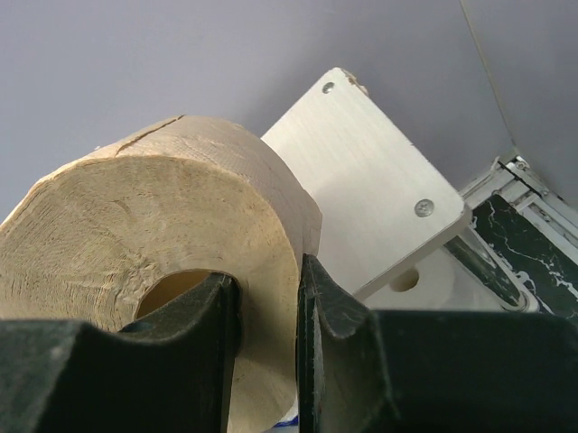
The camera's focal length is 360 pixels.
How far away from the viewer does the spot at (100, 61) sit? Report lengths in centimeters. About 29.8 centimeters
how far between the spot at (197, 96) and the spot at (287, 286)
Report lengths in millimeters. About 278 millimeters
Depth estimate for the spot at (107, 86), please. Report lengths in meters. About 0.312 meters
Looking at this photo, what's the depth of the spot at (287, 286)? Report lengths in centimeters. About 11.3 centimeters
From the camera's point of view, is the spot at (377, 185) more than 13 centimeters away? Yep
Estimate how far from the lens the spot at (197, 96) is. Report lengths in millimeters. About 337 millimeters
